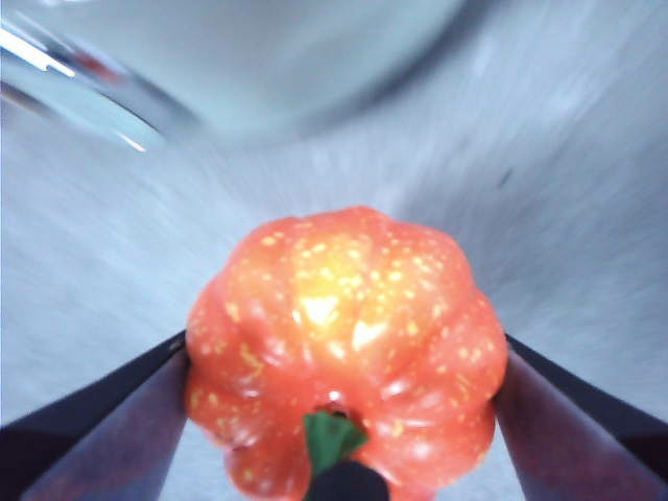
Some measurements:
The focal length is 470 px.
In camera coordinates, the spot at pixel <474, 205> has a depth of 22.1 centimetres.
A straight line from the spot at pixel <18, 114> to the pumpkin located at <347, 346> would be 24.8 centimetres long.
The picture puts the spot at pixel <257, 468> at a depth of 9.9 centimetres.
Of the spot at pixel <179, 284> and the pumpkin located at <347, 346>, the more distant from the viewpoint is the spot at pixel <179, 284>.
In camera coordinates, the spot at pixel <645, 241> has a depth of 21.3 centimetres.
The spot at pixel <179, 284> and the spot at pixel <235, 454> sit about 15.3 centimetres from each other.
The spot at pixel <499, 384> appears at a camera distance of 10.3 centimetres.
